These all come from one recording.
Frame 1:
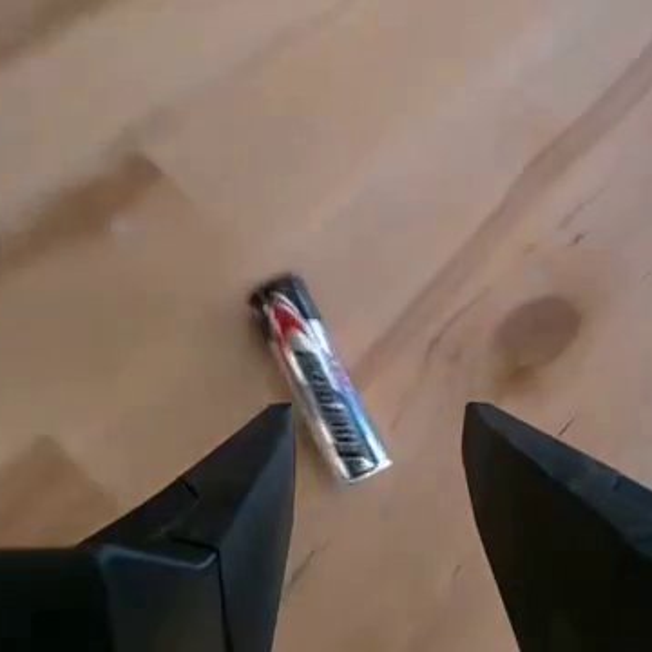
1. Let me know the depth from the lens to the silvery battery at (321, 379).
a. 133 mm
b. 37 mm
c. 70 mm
a
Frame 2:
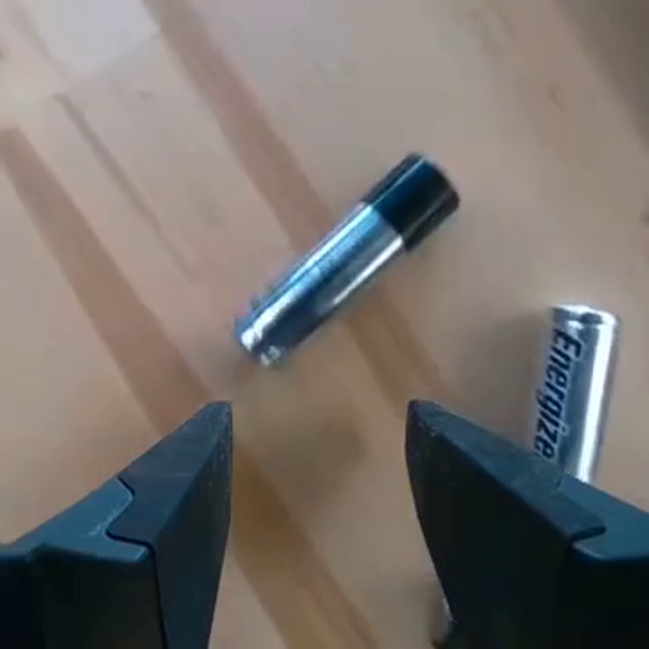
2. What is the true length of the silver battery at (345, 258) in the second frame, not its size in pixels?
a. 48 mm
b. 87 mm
a
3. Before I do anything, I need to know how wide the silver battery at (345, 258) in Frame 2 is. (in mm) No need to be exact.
11 mm.
